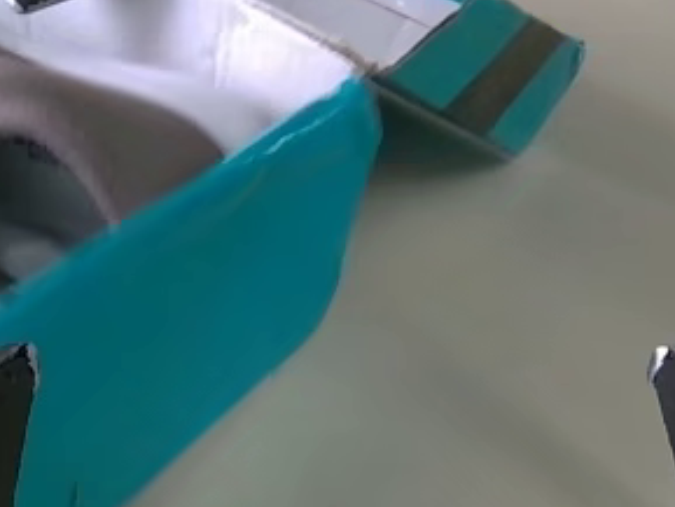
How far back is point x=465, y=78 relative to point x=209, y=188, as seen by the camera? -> About 0.113 metres.
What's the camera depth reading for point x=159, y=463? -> About 0.220 metres.
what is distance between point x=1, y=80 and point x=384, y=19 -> About 0.142 metres.
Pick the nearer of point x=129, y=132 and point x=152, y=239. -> Point x=152, y=239.
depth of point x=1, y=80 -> About 0.203 metres.
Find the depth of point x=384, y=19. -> About 0.308 metres.
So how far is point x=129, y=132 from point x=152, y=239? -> About 0.050 metres.
